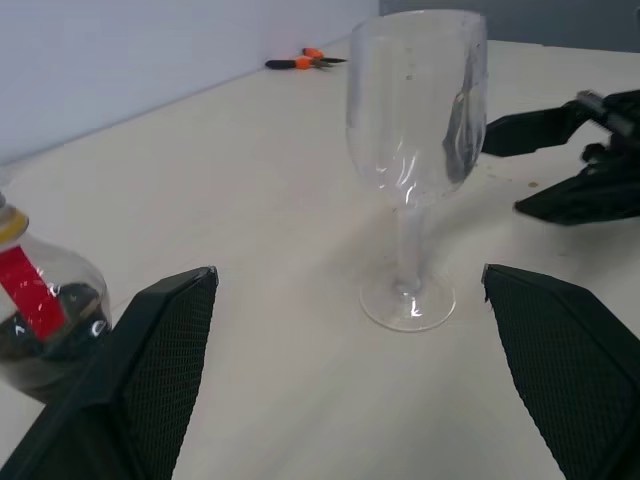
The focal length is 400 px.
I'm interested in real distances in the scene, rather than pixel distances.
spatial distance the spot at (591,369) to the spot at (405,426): 15.8 cm.
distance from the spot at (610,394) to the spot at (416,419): 16.1 cm.
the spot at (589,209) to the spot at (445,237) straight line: 12.0 cm.
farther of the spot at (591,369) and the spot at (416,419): The spot at (416,419).
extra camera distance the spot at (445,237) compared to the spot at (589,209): 11.2 cm.
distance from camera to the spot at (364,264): 30.1 cm.
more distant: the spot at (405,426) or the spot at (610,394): The spot at (405,426).
